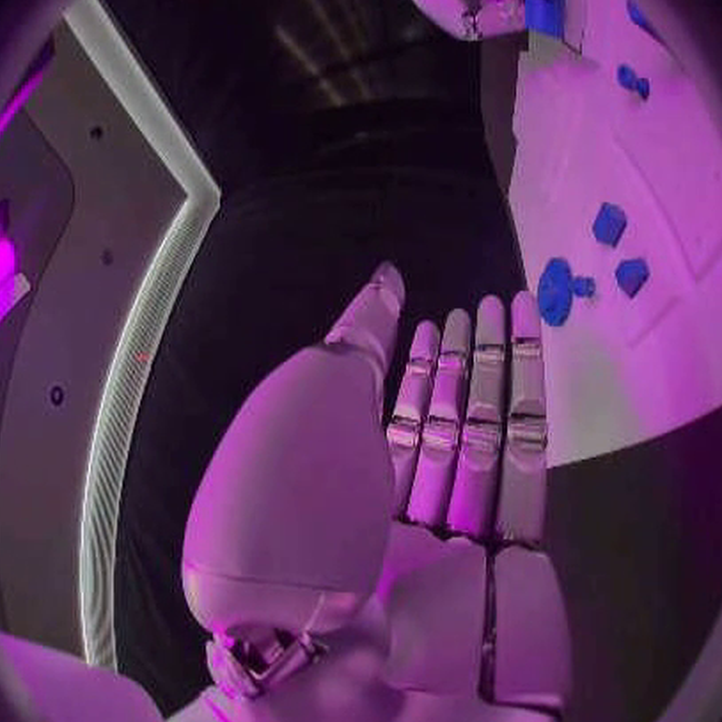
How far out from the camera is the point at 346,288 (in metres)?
0.78

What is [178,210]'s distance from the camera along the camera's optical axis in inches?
45.03

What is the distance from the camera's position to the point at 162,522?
0.70m

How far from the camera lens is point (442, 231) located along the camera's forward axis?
0.76 meters

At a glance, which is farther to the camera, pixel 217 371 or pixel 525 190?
pixel 217 371

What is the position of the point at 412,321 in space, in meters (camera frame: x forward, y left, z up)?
(0.678, -0.148, 0.092)

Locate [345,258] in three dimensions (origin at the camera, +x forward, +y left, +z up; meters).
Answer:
(0.830, 0.057, 0.298)

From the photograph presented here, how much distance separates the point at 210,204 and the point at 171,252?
1.329 ft

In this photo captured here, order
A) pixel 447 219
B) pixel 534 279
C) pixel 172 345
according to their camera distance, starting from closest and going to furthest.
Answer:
pixel 534 279 → pixel 447 219 → pixel 172 345

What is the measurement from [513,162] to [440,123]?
91.6cm

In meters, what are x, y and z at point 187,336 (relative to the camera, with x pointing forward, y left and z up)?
(0.986, 0.851, 0.108)

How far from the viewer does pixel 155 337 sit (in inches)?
40.80

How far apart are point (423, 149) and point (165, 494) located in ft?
5.49

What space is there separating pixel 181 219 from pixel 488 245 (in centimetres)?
167.3

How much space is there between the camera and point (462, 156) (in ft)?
2.86

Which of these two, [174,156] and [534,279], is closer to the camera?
[534,279]

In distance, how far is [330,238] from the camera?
0.89 m

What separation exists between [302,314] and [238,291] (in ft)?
1.29

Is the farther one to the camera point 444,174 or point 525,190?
point 444,174

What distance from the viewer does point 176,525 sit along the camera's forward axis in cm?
67.3

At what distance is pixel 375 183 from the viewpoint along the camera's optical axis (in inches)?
36.91

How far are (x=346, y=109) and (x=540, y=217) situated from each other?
3.806 ft

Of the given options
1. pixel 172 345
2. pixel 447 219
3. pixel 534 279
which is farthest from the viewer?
pixel 172 345
